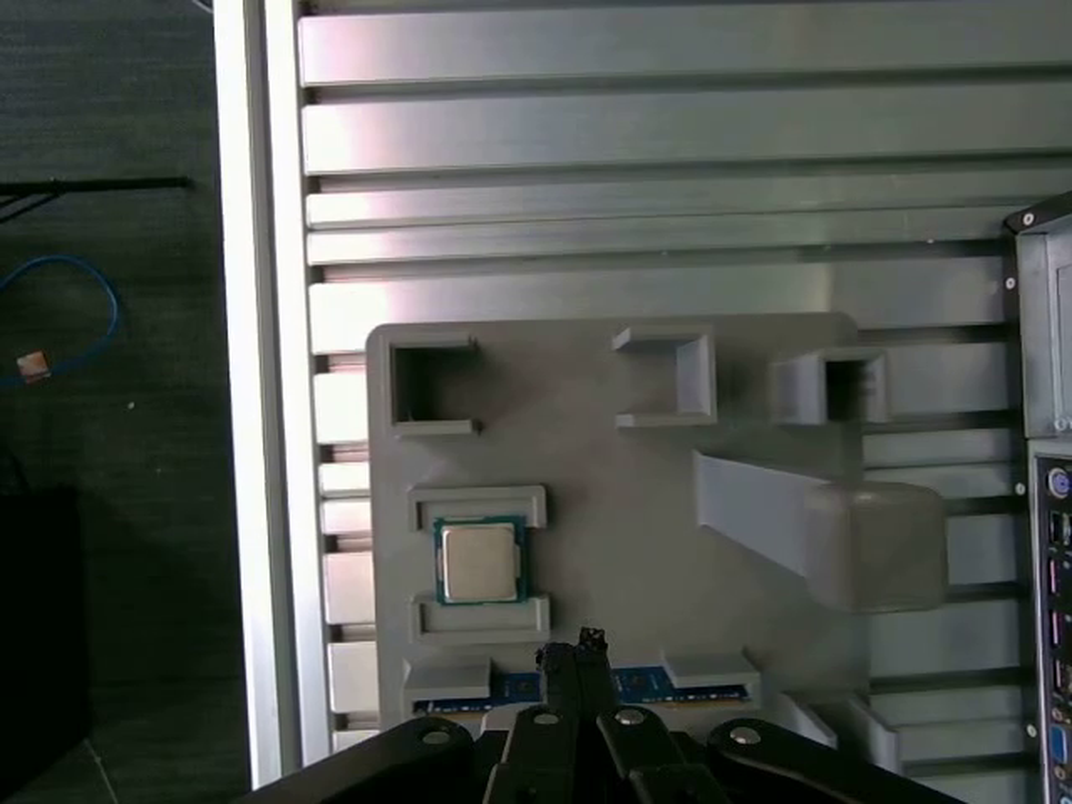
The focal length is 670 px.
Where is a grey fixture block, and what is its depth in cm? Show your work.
Position in the image: (840, 384)
Edge pixels: (773, 388), (888, 382)
Span in pixels = √((888 − 773)² + (388 − 382)²) = 115 px
Actual span ≈ 4.6 cm
Depth = focal length × actual span / span in pixels = 670 × 4.6 / 115 = 26.8 cm
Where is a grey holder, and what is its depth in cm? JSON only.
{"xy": [865, 543], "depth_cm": 15.3}
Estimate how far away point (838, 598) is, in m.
0.155
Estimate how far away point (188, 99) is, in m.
1.143
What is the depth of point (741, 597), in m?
0.293
